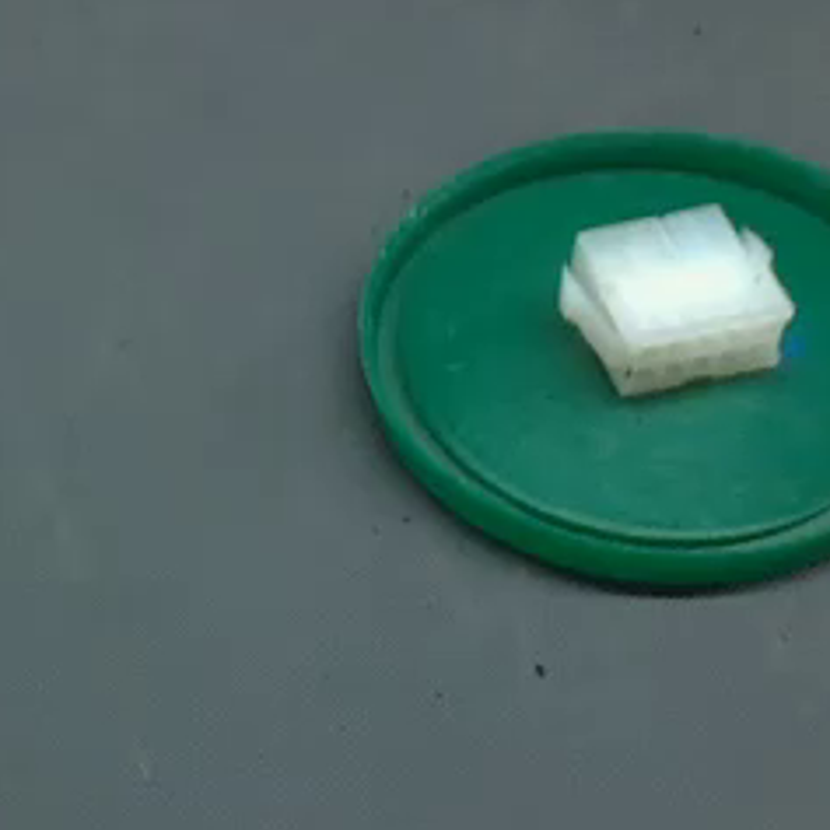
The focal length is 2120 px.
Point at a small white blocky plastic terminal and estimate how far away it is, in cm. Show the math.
Position in the image: (677, 299)
Edges: (568, 321), (778, 278)
Span in pixels = sqrt((778 - 568)**2 + (321 - 278)**2) = 214 px
Physical span ~ 3.0 cm
Distance from the camera = focal length * physical span / span in pixels = 2120 * 3.0 / 214 = 29.7 cm
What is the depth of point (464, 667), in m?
0.28
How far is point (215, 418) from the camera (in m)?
0.32
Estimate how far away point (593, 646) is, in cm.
28.3
